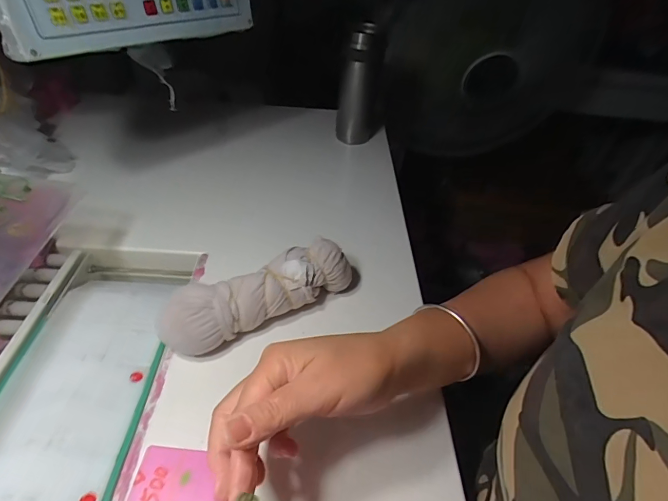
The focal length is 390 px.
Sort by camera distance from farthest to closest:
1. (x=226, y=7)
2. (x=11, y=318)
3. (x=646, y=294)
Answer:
(x=226, y=7), (x=11, y=318), (x=646, y=294)

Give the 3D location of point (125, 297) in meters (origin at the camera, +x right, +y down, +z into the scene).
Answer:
(-0.214, 0.049, 0.389)

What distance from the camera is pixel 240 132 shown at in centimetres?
72.3

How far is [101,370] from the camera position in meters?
0.33

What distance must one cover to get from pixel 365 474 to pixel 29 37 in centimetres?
45.5

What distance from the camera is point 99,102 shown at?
2.318 ft

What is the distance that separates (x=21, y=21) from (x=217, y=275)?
489 millimetres

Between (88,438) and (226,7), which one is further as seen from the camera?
(226,7)

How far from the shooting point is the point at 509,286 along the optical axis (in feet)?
1.16

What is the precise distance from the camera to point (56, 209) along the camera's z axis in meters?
0.44

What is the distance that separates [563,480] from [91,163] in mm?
718

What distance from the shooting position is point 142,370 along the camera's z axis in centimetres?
33.5

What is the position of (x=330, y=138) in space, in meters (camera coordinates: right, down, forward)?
(-0.009, -0.222, 0.784)

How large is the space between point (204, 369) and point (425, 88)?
0.77m

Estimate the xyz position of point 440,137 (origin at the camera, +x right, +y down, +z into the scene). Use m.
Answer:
(0.275, -0.291, 1.031)

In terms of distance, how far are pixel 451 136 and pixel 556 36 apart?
0.29m

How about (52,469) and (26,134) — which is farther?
(26,134)

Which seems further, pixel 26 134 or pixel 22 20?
pixel 26 134

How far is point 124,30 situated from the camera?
37.8 cm

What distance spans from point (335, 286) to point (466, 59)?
65.2cm

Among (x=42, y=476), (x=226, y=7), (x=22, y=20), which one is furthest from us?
(x=226, y=7)

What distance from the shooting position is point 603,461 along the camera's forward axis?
189 millimetres

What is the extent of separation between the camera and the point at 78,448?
282 millimetres
